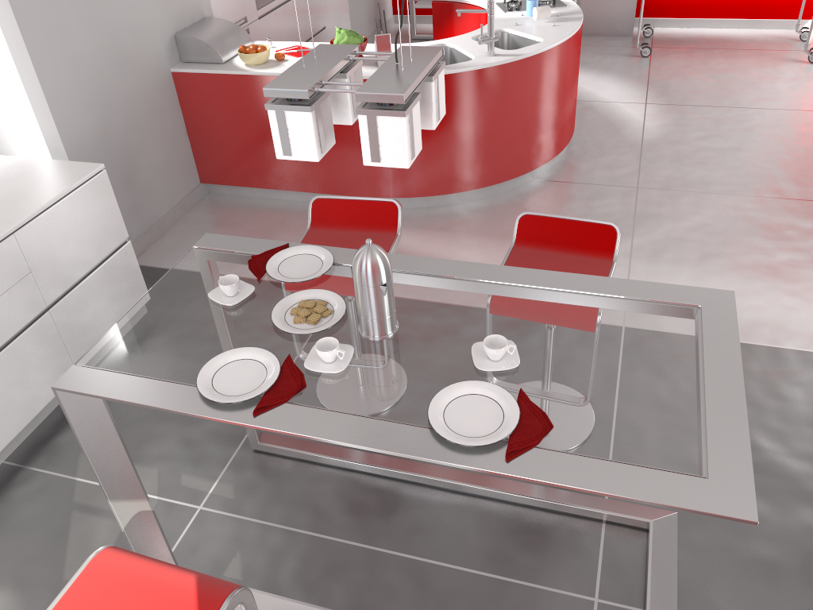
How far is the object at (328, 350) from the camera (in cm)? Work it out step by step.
Edges: (327, 336), (327, 363)
True size ~ 6.9 cm
Size in pixels = 363 - 336 = 27 px
Focal length ~ 700 px
Distance from the camera = focal length * true size / size in pixels = 700 * 6.9 / 27 = 178.9 cm
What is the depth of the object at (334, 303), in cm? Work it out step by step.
Edges: (271, 318), (345, 303)
True size ~ 21.6 cm
Size in pixels = sqrt((345 - 271)**2 + (318 - 303)**2) = 76 px
Distance from the camera = focal length * true size / size in pixels = 700 * 21.6 / 76 = 198.9 cm
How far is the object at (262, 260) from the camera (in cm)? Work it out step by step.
Edges: (288, 243), (257, 279)
True size ~ 15.4 cm
Size in pixels = sqrt((288 - 257)**2 + (279 - 243)**2) = 48 px
Distance from the camera = focal length * true size / size in pixels = 700 * 15.4 / 48 = 224.6 cm
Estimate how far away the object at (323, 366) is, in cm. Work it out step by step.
Edges: (305, 358), (351, 358)
True size ~ 12.2 cm
Size in pixels = 351 - 305 = 46 px
Distance from the camera = focal length * true size / size in pixels = 700 * 12.2 / 46 = 185.7 cm
